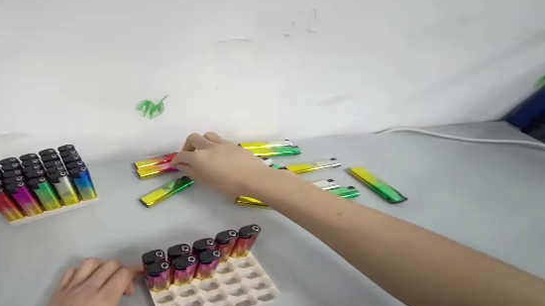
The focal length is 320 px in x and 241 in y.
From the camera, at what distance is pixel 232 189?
13.12 inches

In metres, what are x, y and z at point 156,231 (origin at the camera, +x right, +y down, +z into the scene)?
(-0.128, 0.121, 0.340)

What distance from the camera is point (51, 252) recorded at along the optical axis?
28.5 centimetres

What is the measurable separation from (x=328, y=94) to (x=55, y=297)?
1.544ft

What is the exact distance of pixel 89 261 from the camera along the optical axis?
0.25m

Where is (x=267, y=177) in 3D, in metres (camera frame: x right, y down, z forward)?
(-0.005, 0.032, 0.329)

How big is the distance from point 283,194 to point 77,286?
22.0 centimetres

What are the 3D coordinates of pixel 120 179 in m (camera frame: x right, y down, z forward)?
(-0.204, 0.046, 0.401)

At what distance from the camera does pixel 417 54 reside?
52.9cm

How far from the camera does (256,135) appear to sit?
52.6cm

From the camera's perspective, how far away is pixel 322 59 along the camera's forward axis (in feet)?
1.50

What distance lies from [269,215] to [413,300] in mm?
173

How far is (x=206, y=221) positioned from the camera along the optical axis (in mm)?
371

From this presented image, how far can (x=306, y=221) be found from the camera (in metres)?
0.31

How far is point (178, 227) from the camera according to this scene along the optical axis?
351mm
